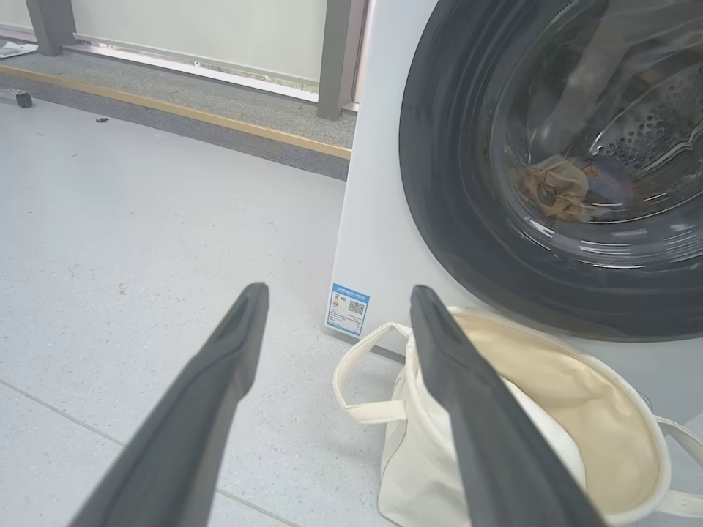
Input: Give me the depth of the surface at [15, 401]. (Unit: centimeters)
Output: 57.8cm, roughly.
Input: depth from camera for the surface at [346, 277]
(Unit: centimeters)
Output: I'd estimate 61.9cm.
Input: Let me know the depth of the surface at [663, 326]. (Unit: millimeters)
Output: It's about 423mm away.
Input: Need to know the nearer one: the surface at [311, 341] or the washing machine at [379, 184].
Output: Should be the washing machine at [379, 184].
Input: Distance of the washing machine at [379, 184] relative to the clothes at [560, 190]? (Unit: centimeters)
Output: About 26.6cm.
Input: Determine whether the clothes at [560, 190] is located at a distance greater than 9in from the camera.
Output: yes
